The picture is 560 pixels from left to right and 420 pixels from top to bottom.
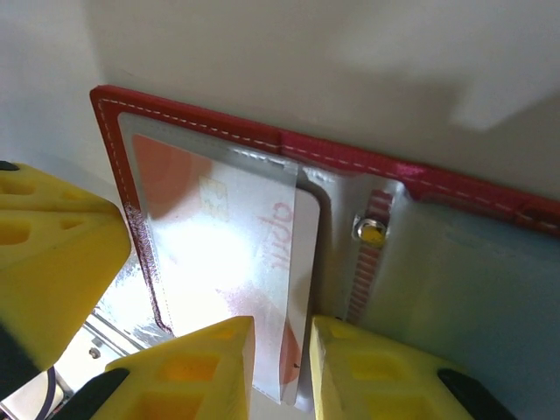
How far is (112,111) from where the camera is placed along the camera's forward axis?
92mm

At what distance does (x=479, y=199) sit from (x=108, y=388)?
6.9 cm

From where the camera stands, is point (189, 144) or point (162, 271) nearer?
point (189, 144)

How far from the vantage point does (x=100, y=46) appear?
88mm

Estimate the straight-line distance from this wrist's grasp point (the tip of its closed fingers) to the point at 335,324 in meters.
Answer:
0.018

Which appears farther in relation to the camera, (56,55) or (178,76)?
(56,55)

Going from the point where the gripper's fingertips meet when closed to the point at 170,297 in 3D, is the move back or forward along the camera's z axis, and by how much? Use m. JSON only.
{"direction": "forward", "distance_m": 0.032}

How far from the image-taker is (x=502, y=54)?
0.046m

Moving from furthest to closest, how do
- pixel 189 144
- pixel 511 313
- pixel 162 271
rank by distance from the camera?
pixel 162 271
pixel 189 144
pixel 511 313

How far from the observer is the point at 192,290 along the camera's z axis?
0.113 meters

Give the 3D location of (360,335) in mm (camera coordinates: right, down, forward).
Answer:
(19, 28, 77)

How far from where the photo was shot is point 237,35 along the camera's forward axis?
0.214ft

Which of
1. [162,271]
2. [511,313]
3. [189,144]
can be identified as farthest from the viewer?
[162,271]

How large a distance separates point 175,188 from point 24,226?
41 millimetres

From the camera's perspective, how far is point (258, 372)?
0.117 m

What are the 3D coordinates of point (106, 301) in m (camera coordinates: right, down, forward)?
(-0.100, 0.053, 0.198)

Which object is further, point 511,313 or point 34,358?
point 34,358

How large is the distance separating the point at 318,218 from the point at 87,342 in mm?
291

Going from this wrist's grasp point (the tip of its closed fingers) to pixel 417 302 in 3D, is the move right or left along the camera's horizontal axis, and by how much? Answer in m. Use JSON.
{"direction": "right", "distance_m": 0.027}

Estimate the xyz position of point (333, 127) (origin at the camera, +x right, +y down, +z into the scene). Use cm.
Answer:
(1.0, -1.6, 6.5)

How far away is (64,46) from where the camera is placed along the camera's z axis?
0.096m

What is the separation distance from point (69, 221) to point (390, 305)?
87mm

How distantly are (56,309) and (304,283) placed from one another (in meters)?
0.064

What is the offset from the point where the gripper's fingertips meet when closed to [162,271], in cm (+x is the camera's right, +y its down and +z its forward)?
(-4.1, -1.2, 2.4)

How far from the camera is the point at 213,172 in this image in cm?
8.0

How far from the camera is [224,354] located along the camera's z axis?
0.069m
